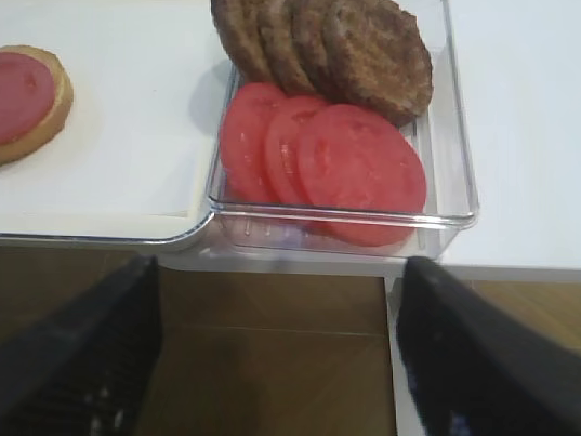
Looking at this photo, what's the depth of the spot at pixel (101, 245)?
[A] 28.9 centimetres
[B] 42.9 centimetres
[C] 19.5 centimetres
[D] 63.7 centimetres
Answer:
[A]
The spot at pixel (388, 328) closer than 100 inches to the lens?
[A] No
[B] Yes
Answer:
[B]
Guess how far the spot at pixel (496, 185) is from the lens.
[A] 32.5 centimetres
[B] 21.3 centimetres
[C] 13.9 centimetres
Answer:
[A]
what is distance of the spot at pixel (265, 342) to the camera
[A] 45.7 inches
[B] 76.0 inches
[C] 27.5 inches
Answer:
[A]
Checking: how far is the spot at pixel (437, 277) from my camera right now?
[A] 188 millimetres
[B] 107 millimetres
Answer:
[B]
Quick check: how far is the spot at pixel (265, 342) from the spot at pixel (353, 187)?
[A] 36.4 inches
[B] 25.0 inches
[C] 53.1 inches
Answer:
[A]
